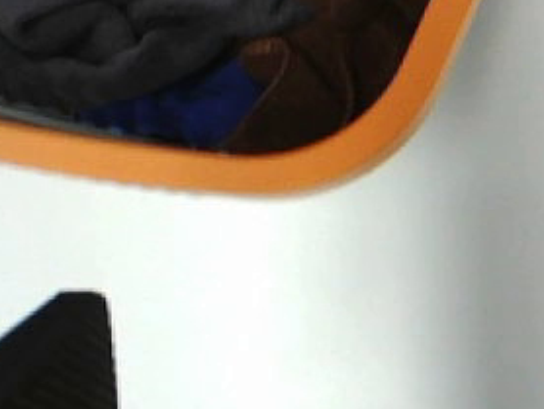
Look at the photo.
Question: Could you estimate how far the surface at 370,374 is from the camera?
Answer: 42.1 centimeters

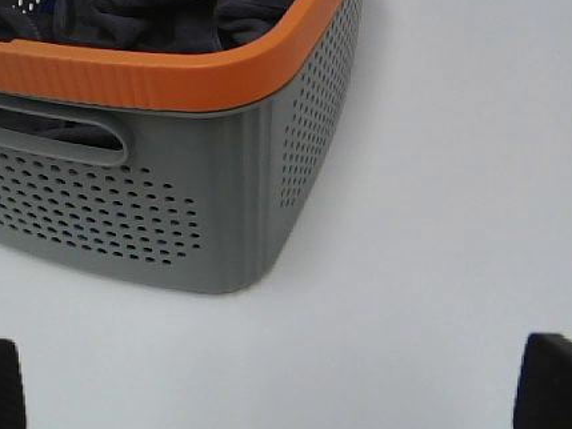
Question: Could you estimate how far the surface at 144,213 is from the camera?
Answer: 36.4 centimeters

